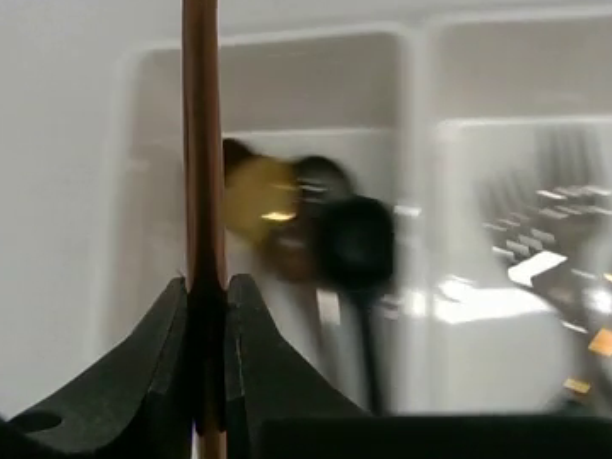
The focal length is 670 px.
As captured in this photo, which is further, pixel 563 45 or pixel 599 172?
pixel 599 172

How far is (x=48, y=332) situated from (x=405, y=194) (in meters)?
0.241

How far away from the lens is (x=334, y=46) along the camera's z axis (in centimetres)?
30.3

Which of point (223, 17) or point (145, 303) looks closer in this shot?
point (145, 303)

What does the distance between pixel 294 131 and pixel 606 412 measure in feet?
0.686

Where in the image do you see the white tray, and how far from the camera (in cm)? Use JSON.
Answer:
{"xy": [286, 41], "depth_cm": 30.1}

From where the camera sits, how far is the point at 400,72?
0.953 feet

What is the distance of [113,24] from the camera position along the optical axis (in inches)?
17.12

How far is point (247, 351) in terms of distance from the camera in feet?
0.321

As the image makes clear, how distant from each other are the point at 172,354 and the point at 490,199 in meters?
0.289

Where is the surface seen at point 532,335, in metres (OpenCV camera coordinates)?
(0.109, 0.051, 0.341)

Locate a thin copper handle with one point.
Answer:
[198, 46]

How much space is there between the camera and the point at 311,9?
410 mm

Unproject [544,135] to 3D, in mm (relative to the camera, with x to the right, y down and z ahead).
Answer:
(124, -50, 362)

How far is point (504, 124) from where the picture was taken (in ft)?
1.204

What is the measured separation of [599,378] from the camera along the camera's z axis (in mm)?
330

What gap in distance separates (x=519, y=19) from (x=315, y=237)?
136 mm

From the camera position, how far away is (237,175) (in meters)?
0.359

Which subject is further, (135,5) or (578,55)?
(135,5)
